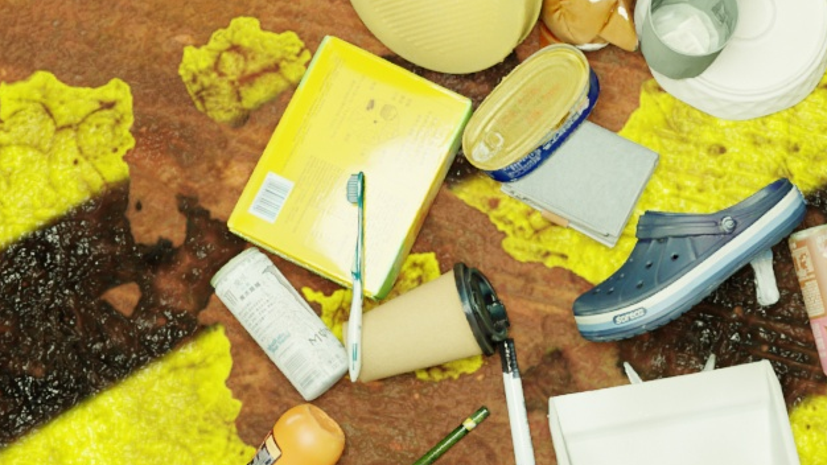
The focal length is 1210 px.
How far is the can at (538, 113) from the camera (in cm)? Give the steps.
Opposite edges: (474, 167), (585, 56)
Physical span across the view ≈ 15.0 cm
Apparent span = sqrt((585 - 474)^2 + (167 - 56)^2) = 157 px
Distance = focal length * physical span / apparent span = 1210 * 15.0 / 157 = 115.6 cm
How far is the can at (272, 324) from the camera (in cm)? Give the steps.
Opposite edges: (229, 261), (334, 384)
Physical span across the view ≈ 15.2 cm
Apparent span = sqrt((334 - 229)^2 + (384 - 261)^2) = 162 px
Distance = focal length * physical span / apparent span = 1210 * 15.2 / 162 = 113.5 cm
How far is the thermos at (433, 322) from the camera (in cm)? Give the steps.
Opposite edges: (360, 335), (503, 303)
Physical span across the view ≈ 13.7 cm
Apparent span = sqrt((503 - 360)^2 + (335 - 303)^2) = 147 px
Distance = focal length * physical span / apparent span = 1210 * 13.7 / 147 = 112.8 cm
